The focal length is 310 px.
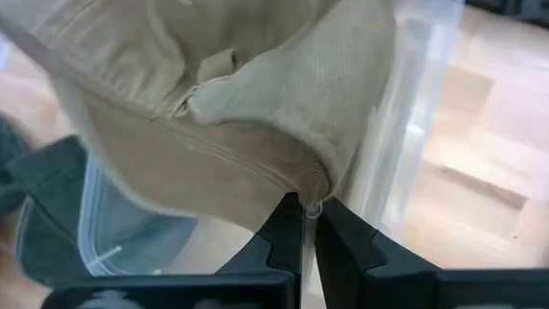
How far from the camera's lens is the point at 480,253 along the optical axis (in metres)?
0.29

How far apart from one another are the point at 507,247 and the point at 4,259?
0.59 metres

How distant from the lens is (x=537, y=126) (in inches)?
10.74

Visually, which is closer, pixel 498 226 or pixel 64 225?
pixel 498 226

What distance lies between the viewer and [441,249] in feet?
0.97

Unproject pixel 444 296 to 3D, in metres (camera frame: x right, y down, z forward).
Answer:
(0.019, 0.016, 0.034)

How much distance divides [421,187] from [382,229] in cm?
5.5

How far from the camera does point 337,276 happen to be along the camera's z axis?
2.94 inches

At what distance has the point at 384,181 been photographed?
305 mm

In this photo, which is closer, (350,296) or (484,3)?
(350,296)

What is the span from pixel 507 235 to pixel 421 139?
11.8 centimetres

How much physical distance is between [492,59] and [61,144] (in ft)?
1.41

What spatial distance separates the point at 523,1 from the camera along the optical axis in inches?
9.78

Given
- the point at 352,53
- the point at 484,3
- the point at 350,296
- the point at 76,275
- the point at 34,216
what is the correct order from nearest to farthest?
1. the point at 350,296
2. the point at 352,53
3. the point at 484,3
4. the point at 34,216
5. the point at 76,275

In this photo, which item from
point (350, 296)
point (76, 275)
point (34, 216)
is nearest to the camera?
point (350, 296)

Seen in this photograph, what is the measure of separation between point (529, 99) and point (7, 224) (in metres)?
0.60

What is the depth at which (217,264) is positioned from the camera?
349mm

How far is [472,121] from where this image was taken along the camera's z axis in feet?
0.93

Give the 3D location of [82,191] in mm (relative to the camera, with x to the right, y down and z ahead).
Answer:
(-209, 40, 347)

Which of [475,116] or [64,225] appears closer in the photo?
[475,116]

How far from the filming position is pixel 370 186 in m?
0.31

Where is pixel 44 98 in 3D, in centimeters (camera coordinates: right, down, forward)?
(-27.7, -6.8, 38.4)

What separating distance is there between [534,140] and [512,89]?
50 mm
